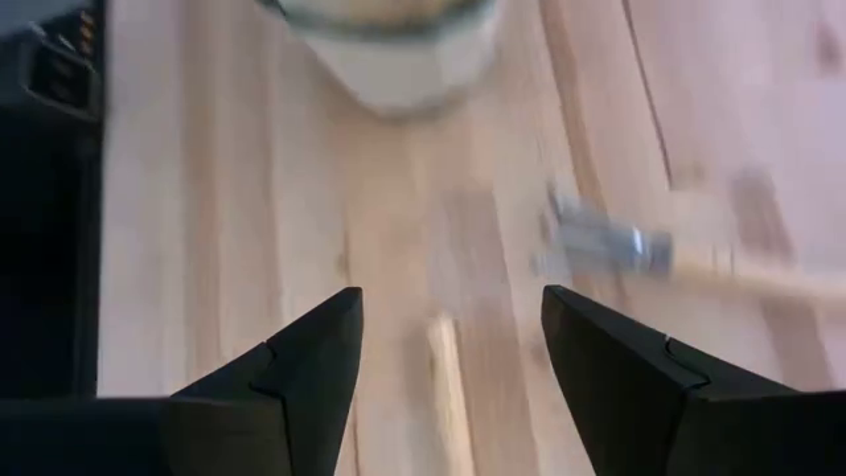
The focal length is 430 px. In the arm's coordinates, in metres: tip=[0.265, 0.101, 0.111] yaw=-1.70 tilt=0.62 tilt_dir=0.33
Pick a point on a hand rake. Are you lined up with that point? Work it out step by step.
Hand rake: pixel (623, 247)
Spot straight below the gripper: (514, 313)
Gap right in the picture ~ 0.054 m
Gap up in the picture ~ 0.032 m
Picture right, in the arm's axes = (cos(yaw), sin(yaw)) = (cos(-1.70), sin(-1.70)) = (-0.129, -0.992)
Picture up, in the arm's axes = (-sin(yaw), cos(yaw)) = (0.992, -0.129)
Move = gap right * picture right + gap up * picture up = 0.054 * (-0.129, -0.992) + 0.032 * (0.992, -0.129) = (0.025, -0.058) m
Goal = tip + move = (0.265, 0.101) + (0.025, -0.058) = (0.290, 0.043) m
Distance to move = sqrt(0.025**2 + (-0.058)**2) = 0.063 m
Lined up (within 0.02 m)? 0.063 >= 0.02, so no
